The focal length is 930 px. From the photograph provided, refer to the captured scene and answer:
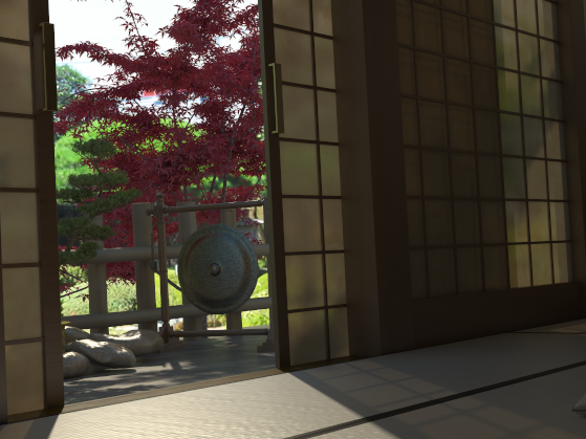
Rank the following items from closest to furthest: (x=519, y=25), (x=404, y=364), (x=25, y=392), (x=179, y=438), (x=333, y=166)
(x=179, y=438) → (x=25, y=392) → (x=404, y=364) → (x=333, y=166) → (x=519, y=25)

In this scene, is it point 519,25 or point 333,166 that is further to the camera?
point 519,25

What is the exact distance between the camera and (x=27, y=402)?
3.13m

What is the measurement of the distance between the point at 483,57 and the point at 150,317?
297cm

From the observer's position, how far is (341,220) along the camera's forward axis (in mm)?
4310

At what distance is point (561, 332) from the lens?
15.3ft

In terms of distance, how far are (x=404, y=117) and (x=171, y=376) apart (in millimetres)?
1739

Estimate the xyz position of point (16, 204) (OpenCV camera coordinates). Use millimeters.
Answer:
(-913, -49, 3149)

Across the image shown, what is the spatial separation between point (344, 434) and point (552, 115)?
3815 mm

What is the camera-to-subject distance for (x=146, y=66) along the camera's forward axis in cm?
802

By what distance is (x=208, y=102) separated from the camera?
337 inches

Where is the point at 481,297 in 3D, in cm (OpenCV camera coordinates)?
(99, 41, 483)

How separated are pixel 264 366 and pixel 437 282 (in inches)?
40.7

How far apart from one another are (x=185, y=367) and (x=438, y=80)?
2064 mm

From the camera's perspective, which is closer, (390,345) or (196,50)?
(390,345)

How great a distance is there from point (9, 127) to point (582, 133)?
12.3 feet

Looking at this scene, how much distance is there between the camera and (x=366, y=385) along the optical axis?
10.4 ft

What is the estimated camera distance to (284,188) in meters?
4.06

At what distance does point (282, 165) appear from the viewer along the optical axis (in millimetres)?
4059

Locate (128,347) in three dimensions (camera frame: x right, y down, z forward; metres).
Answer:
(-0.94, 0.74, 5.43)

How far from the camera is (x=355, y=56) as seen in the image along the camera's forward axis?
4234mm

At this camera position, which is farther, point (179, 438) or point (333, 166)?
point (333, 166)

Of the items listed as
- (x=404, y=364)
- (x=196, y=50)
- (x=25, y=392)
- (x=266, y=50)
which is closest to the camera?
(x=25, y=392)
